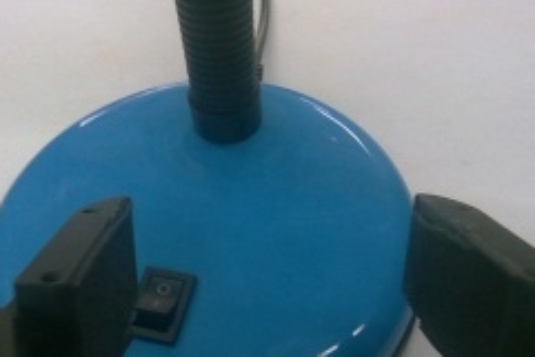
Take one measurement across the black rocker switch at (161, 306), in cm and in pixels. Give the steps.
True size ≈ 2.0 cm
Endpoints: (153, 340), (170, 271)
Size in pixels = √((170 − 153)² + (340 − 271)²) = 71 px
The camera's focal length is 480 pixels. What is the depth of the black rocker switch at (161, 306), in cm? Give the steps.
Depth = focal length × true size ÷ size in pixels = 480 × 2.0 ÷ 71 = 13.5 cm
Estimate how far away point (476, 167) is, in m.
0.181
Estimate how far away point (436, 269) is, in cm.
9.1
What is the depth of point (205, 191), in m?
0.152
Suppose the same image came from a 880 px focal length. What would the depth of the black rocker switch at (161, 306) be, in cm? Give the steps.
Depth = focal length × true size ÷ size in pixels = 880 × 2.0 ÷ 71 = 24.8 cm
